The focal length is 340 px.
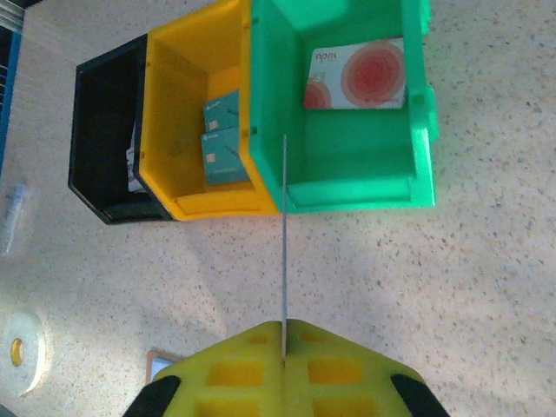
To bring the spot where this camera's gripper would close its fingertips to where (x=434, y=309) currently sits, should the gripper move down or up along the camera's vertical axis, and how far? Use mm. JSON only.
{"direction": "down", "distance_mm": 37}

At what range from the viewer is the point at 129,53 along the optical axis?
345 millimetres

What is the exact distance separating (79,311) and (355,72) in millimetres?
464

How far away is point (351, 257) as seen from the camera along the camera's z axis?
0.285 metres

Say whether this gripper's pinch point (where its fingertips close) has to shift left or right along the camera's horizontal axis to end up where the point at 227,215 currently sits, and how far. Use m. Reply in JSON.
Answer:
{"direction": "left", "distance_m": 0.050}

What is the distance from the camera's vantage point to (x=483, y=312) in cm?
23.4

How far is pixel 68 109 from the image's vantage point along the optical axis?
0.538 m

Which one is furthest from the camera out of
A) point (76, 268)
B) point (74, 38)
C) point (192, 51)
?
point (74, 38)

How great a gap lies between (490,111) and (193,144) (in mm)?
267

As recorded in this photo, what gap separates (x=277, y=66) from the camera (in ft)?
0.901

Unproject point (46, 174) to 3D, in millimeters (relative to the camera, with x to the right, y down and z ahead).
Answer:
(-381, -62, 551)

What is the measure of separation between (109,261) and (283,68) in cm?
33.5

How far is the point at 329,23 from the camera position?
0.982 ft

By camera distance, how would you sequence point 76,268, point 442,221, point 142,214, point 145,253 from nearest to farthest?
point 442,221 → point 142,214 → point 145,253 → point 76,268

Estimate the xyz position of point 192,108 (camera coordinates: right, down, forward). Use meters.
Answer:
(-0.091, -0.109, 0.357)

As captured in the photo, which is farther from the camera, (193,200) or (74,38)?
(74,38)

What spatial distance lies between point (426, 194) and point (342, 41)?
165mm

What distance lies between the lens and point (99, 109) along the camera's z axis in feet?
1.298

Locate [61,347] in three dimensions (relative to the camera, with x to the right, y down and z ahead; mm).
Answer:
(-311, 193, 480)

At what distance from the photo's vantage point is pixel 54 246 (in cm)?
51.6

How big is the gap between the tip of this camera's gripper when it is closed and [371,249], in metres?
0.198

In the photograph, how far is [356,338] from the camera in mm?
275

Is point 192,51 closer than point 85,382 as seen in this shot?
Yes

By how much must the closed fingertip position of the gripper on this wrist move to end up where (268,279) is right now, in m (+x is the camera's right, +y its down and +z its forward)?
(-0.012, 0.029, 0.230)

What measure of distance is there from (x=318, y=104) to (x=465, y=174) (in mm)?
132

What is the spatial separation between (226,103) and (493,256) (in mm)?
277

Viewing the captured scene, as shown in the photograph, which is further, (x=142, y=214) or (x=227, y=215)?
(x=142, y=214)
